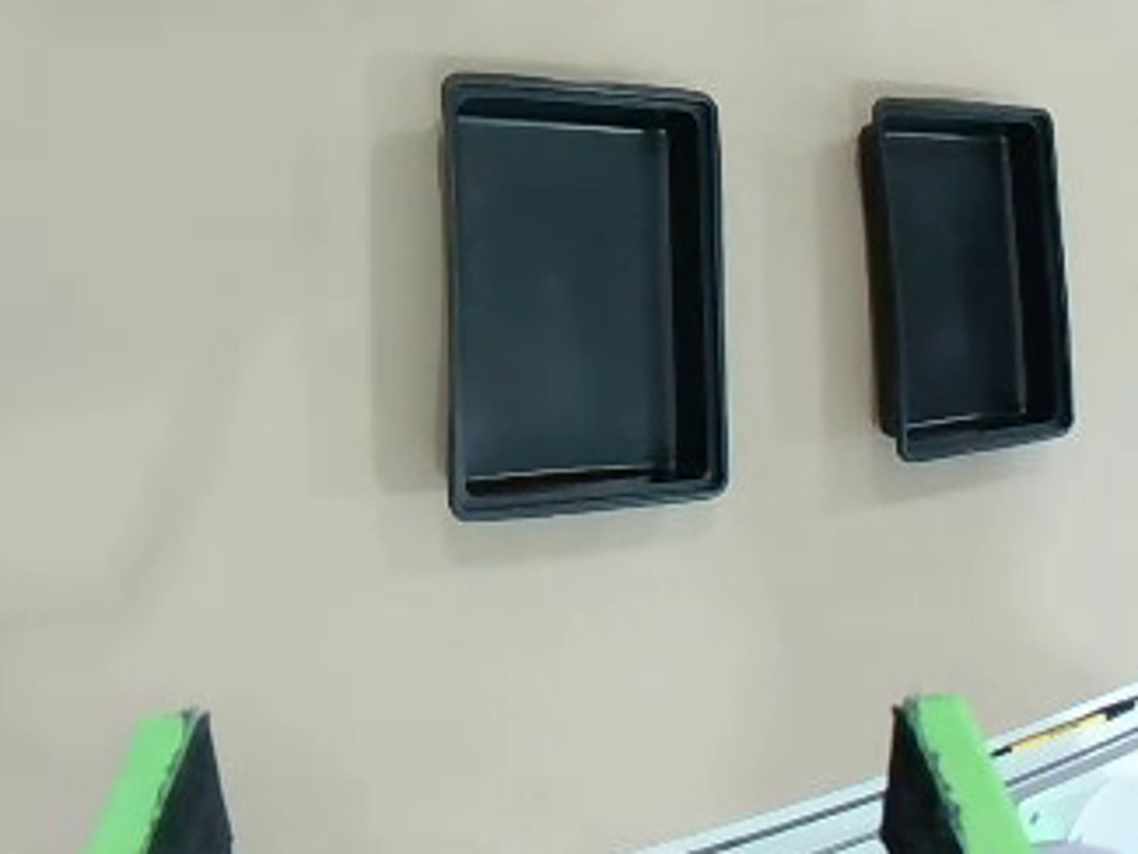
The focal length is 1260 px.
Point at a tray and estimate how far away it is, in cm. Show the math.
Position in the image: (961, 187)
Edges: (954, 101), (979, 450)
Size in the image = sqrt((979 - 954)^2 + (450 - 101)^2) = 350 px
Physical size: about 19.0 cm
Distance = focal length * physical size / size in the image = 1260 * 19.0 / 350 = 68.4 cm
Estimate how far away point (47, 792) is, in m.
0.477
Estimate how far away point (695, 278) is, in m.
0.590
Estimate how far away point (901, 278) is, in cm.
63.2
